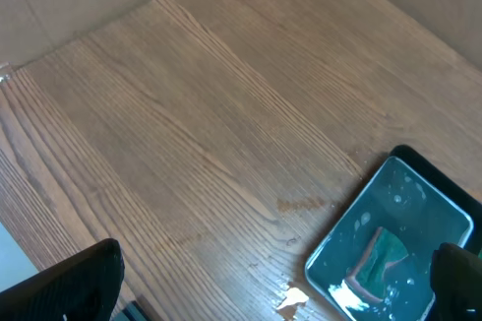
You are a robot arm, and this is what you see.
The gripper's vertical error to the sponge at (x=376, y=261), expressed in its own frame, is 0.281 m down.
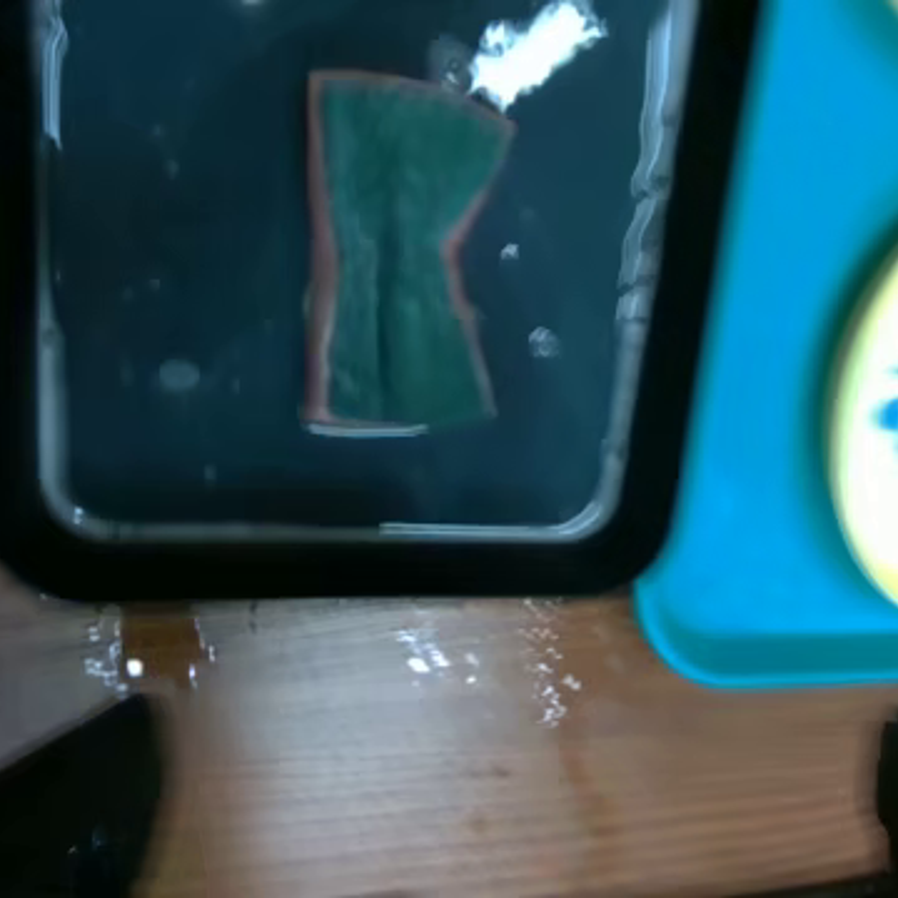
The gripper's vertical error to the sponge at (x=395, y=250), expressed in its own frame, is 0.022 m up.
